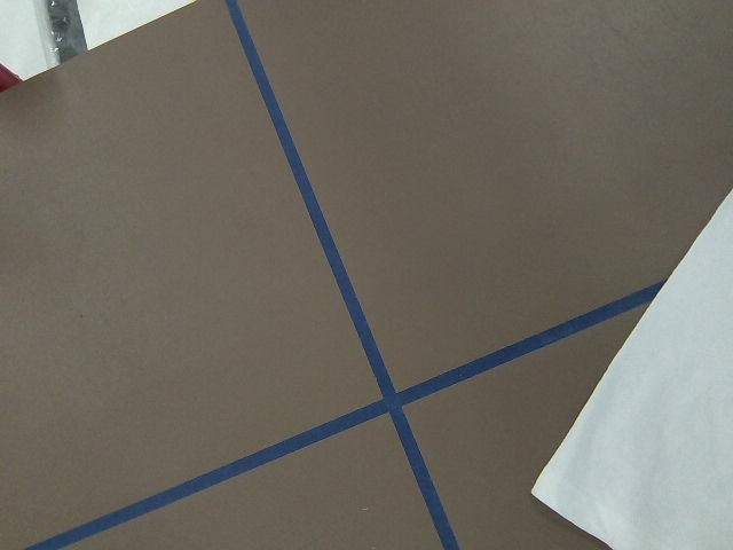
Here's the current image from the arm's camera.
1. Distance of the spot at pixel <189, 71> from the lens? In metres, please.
Approx. 0.474 metres
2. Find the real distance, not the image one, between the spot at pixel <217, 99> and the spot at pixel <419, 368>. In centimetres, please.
Approx. 28.8 centimetres
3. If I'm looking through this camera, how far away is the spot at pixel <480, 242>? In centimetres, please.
Approx. 40.3 centimetres
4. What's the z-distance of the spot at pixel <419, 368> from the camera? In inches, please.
Approx. 15.3 inches
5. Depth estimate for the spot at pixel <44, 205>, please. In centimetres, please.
Approx. 46.2 centimetres
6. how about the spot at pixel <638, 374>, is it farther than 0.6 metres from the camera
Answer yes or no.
No
